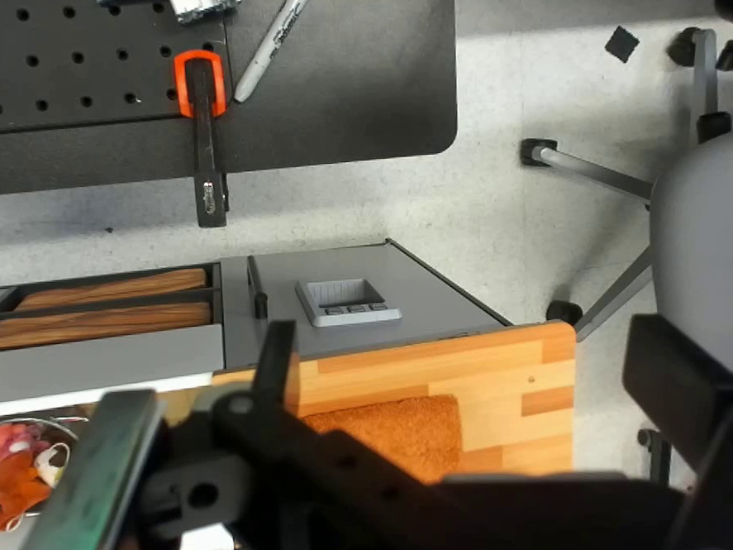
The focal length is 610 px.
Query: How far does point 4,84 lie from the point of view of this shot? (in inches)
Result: 14.9in
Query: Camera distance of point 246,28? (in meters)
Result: 0.395m
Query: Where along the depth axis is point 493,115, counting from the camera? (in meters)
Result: 1.192m
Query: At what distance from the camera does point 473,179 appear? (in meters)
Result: 1.218m
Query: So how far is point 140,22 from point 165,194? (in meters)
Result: 0.743m
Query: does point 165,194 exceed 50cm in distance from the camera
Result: Yes
